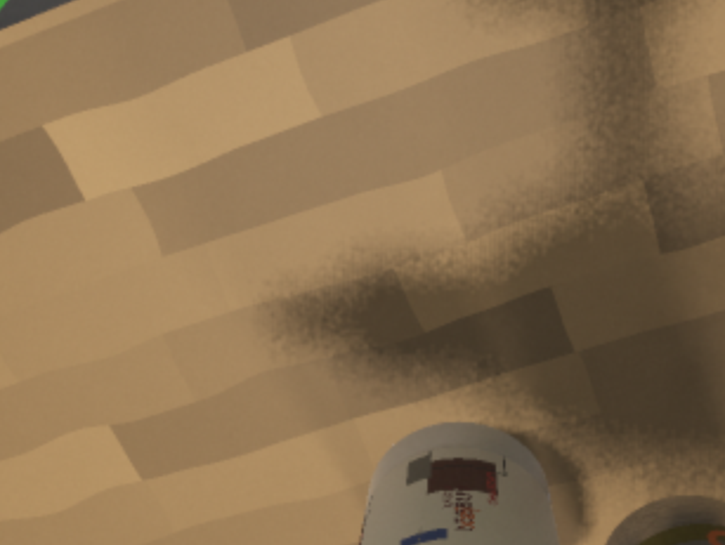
Query: Distance from the surface at (x=206, y=279) to the surface at (x=350, y=255)?
Result: about 4.0 centimetres
Query: What depth does the camera see the surface at (x=350, y=255) at?
Result: about 23.4 centimetres
Query: What depth would a depth sensor at the camera report for the surface at (x=348, y=329)?
Result: about 24.0 centimetres
Query: Estimate the distance between the camera and the surface at (x=107, y=123).
Result: about 23.0 centimetres
Query: The surface at (x=475, y=473): more than 10 centimetres from the lens or not?
Result: yes
Query: What depth would a depth sensor at the camera report for the surface at (x=206, y=279)?
Result: about 24.0 centimetres
Query: Between the surface at (x=107, y=123) and the surface at (x=348, y=329), what's the distance?
Result: about 7.9 centimetres
